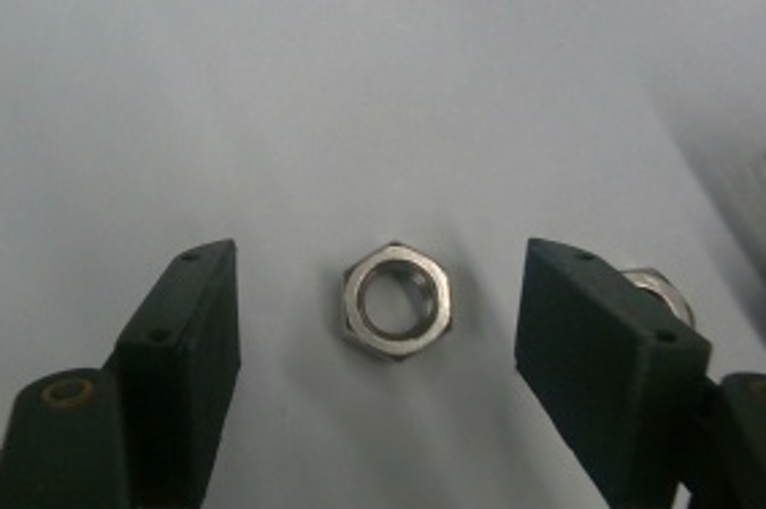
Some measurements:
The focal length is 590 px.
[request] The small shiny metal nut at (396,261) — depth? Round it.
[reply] The depth is 0.11 meters.
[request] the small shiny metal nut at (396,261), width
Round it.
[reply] I'd say 0.02 meters.
